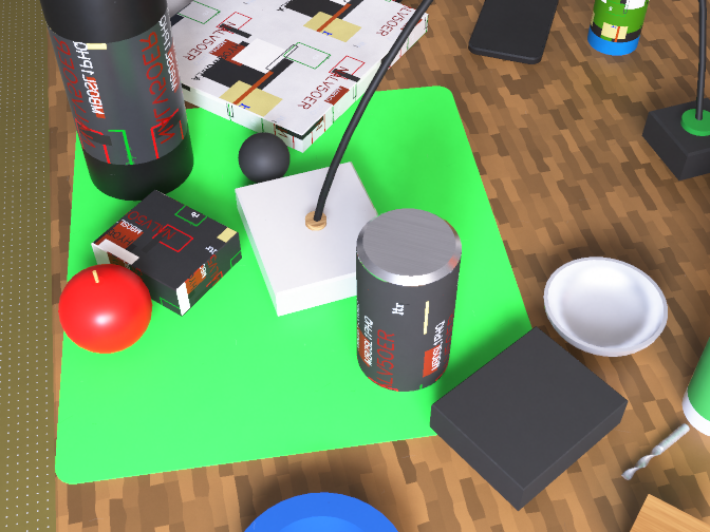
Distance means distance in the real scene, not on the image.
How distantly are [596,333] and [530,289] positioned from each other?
0.062 metres

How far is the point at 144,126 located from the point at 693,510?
1.574ft

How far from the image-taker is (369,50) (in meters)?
0.901

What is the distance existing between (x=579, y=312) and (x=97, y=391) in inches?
13.85

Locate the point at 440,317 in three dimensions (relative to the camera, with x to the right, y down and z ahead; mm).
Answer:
(54, 33, 616)

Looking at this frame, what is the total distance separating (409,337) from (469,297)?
123mm

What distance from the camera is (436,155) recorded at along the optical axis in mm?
835

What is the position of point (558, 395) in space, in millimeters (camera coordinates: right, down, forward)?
(135, 86, 636)

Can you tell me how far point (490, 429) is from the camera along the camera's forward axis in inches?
24.39

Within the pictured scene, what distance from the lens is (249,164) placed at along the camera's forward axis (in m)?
0.784

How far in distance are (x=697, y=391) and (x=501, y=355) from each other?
5.16 inches

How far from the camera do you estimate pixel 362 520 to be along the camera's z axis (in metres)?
0.583

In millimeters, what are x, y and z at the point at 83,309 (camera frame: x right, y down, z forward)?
(-183, 30, 655)

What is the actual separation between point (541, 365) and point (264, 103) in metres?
0.353

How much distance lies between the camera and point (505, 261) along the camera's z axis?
753 millimetres

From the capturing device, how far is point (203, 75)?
2.873ft

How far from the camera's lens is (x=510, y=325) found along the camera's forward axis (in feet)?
2.333

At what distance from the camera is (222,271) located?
739mm
